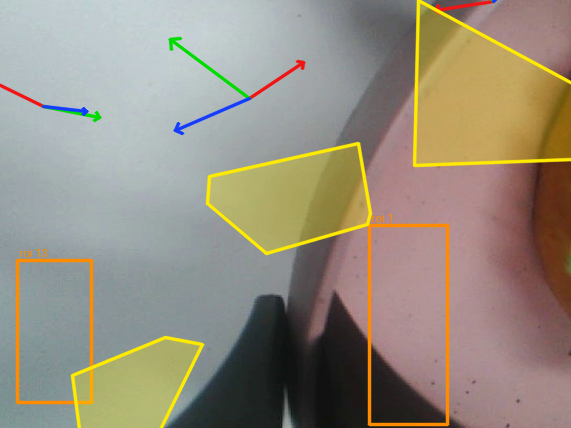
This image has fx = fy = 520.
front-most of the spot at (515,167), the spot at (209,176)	spot at (515,167)
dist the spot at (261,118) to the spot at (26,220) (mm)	94
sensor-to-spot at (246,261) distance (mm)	234
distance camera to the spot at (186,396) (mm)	245
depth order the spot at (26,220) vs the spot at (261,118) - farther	spot at (261,118)
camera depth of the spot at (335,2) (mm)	211
